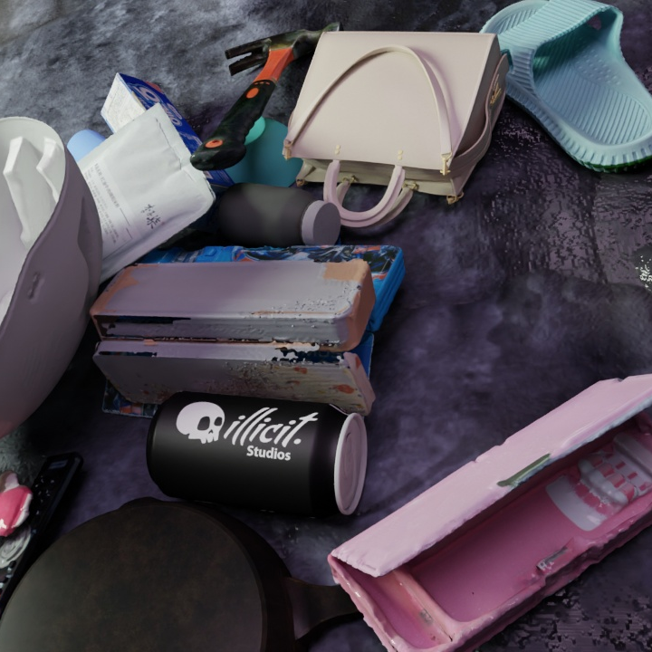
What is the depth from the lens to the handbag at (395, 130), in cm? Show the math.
Opposite edges: (287, 132), (492, 130)
True span across the line of sight ≈ 19.3 cm
Apparent span = √((492 − 287)² + (132 − 130)²) = 205 px
Focal length ≈ 830 px
Depth = focal length × true span / apparent span = 830 × 19.3 / 205 = 78.1 cm
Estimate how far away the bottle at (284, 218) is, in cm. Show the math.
Opposite edges: (213, 213), (340, 217)
True span across the line of sight ≈ 11.5 cm
Apparent span = √((340 − 213)² + (217 − 213)²) = 127 px
Depth = focal length × true span / apparent span = 830 × 11.5 / 127 = 75.2 cm
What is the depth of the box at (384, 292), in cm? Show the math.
Opposite edges: (142, 262), (404, 258)
True span across the line of sight ≈ 21.6 cm
Apparent span = √((404 − 142)² + (262 − 258)²) = 262 px
Depth = focal length × true span / apparent span = 830 × 21.6 / 262 = 68.4 cm
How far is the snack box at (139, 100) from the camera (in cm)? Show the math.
Opposite edges: (105, 99), (234, 182)
True span across the line of sight ≈ 15.9 cm
Apparent span = √((234 − 105)² + (182 − 99)²) = 153 px
Depth = focal length × true span / apparent span = 830 × 15.9 / 153 = 86.3 cm
